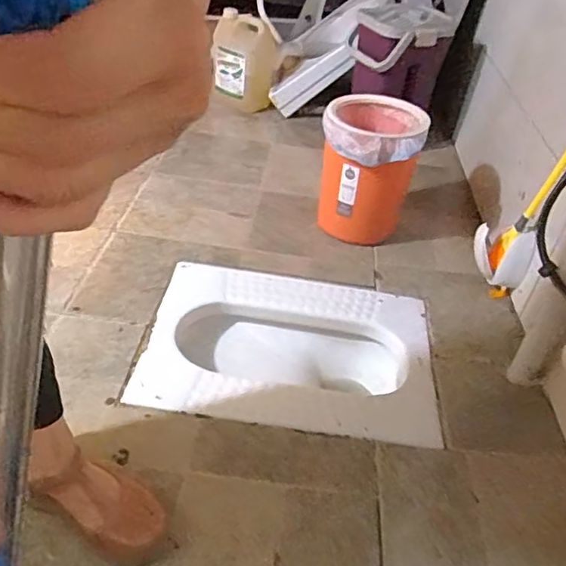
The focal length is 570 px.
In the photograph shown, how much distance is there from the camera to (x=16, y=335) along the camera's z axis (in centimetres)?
23.8

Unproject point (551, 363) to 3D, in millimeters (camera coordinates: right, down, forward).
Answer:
(492, 151, 1022)

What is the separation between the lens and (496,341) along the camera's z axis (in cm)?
112.6

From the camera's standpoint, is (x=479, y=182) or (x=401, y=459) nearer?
(x=401, y=459)

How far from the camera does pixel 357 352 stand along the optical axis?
118.5cm

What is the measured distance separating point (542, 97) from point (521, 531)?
91.4 centimetres

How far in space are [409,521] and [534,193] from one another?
755 millimetres

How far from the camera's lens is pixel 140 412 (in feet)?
2.966

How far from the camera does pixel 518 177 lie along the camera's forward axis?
130.1 cm

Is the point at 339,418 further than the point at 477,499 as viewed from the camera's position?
Yes

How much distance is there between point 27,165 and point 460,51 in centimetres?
184.9

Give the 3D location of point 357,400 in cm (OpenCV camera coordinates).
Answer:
(13.4, 21.0, 99.6)

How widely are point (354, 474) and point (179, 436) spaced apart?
0.278 metres

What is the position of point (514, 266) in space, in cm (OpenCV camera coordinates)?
(49.3, -3.1, 119.8)

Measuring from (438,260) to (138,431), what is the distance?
797mm

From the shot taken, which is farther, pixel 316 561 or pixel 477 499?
pixel 477 499

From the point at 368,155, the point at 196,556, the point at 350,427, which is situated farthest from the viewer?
the point at 368,155

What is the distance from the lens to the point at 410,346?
1.100 meters

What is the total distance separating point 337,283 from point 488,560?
62.2 centimetres

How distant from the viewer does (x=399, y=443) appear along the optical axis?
3.030 feet

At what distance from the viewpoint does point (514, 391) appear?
1016 mm

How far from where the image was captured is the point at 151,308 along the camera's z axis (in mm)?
1115

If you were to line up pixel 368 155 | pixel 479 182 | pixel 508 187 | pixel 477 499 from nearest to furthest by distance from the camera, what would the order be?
pixel 477 499
pixel 368 155
pixel 508 187
pixel 479 182
